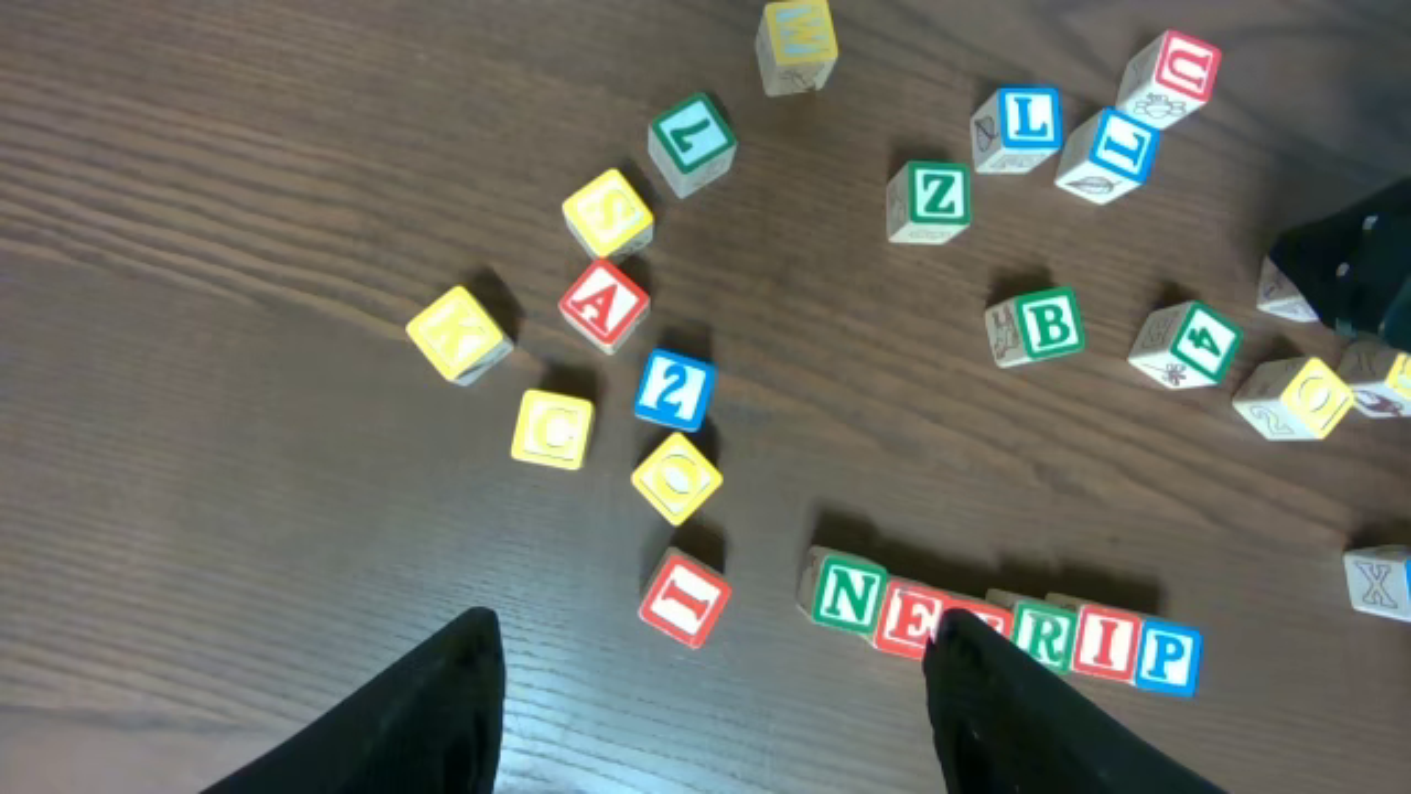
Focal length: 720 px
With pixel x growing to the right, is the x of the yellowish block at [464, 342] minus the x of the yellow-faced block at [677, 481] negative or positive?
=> Negative.
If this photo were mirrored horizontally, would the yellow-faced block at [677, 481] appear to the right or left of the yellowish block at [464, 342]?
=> Left.
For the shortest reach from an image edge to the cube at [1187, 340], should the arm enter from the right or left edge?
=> Right.
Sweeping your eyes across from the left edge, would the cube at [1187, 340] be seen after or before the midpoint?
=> After.
